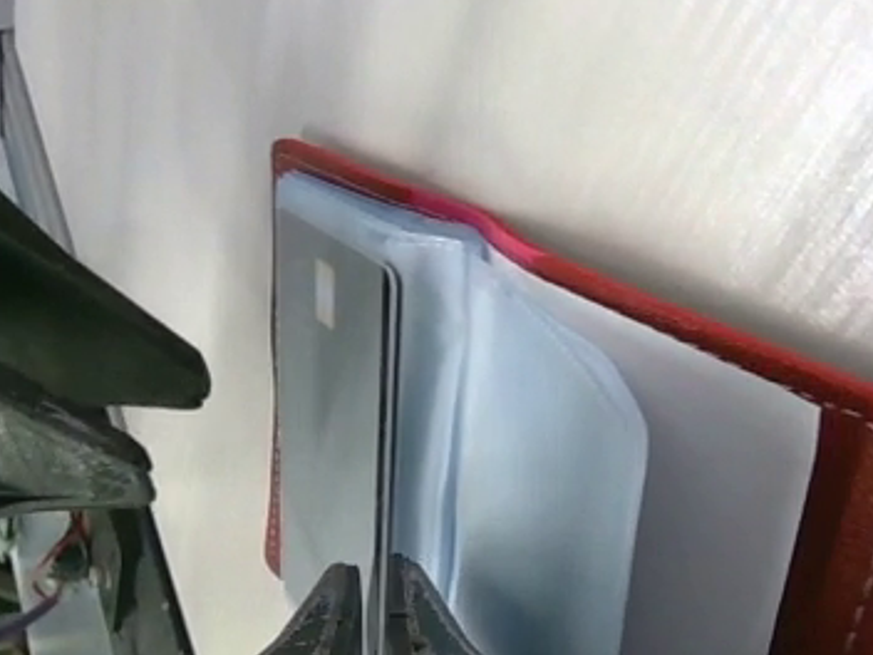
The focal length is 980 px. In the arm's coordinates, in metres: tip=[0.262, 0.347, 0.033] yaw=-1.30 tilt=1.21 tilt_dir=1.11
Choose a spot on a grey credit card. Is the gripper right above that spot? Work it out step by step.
Grey credit card: at (336, 294)
Spot straight below the gripper: (493, 562)
Error right in the picture: about -0.023 m
Error up in the picture: about 0.043 m
Picture right, in the arm's axes = (cos(yaw), sin(yaw)) = (cos(-1.30), sin(-1.30)) = (0.267, -0.964)
Picture up, in the arm's axes = (-sin(yaw), cos(yaw)) = (0.964, 0.267)
Move = error right * picture right + error up * picture up = -0.023 * (0.267, -0.964) + 0.043 * (0.964, 0.267) = (0.035, 0.034) m
New position = tip + move = (0.262, 0.347) + (0.035, 0.034) = (0.297, 0.381) m
Length of the move = sqrt(0.035^2 + 0.034^2) = 0.049 m
Lined up (within 0.02 m)? 0.049 >= 0.02, so no
